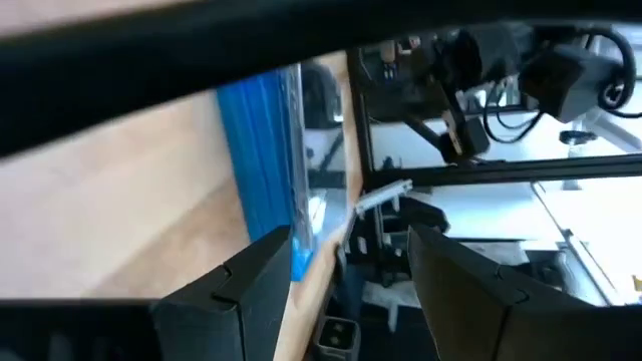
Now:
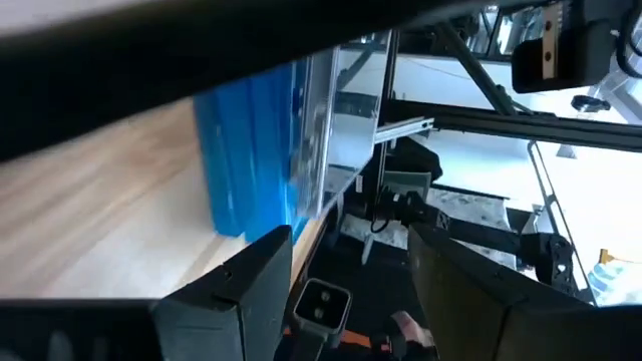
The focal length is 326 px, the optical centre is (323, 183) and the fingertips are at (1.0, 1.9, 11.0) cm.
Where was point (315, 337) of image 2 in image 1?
[335, 358]
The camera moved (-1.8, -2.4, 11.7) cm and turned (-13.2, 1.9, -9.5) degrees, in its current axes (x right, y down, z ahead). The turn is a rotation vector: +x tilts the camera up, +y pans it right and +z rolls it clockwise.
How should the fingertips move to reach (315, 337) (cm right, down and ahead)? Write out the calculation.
In image 1: (335, 358)
Lens distortion: small
Without the rotation = (335, 358) rotated by (13.2, -1.9, 9.5) degrees = (303, 270)
Disparity in y = 270 − 337 = -67 px
Pixels from centre = 270 − 183 = 87 px
Depth = (focal length × move down − pixels from centre × move ahead) / disparity = (326 × (-2.4) − 87 × 11.7) / (-67) = (-782.4 − 1017.9) / (-67) = -1800.3 / (-67) = 26.9 cm
Right of the camera = (x − centre x) × depth / focal length = (315 − 323) × 26.9 / 326 = -0.7 cm
Down from the camera = (y − centre y) × depth / focal length = (337 − 183) × 26.9 / 326 = 12.7 cm
From the fingertips = (right, down, depth) − fingertips = (-0.7, 12.7, 26.9) − (1.0, 1.9, 11.0) = (-1.7, 10.8, 15.9) cm
Would closing now pinch that exact spot? no
